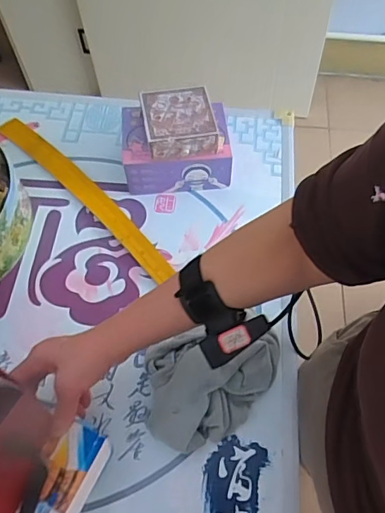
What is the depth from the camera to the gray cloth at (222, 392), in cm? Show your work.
Opposite edges: (145, 362), (278, 362)
Real size across the view: about 14.7 cm
Apparent size = 278 - 145 = 133 px
Focal length: about 470 px
Depth = focal length * real size / apparent size = 470 * 14.7 / 133 = 51.9 cm
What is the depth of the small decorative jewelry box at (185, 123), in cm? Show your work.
Opposite edges: (144, 127), (215, 118)
Real size across the view: about 9.5 cm
Apparent size = sqrt((215 - 144)^2 + (127 - 118)^2) = 72 px
Depth = focal length * real size / apparent size = 470 * 9.5 / 72 = 62.0 cm
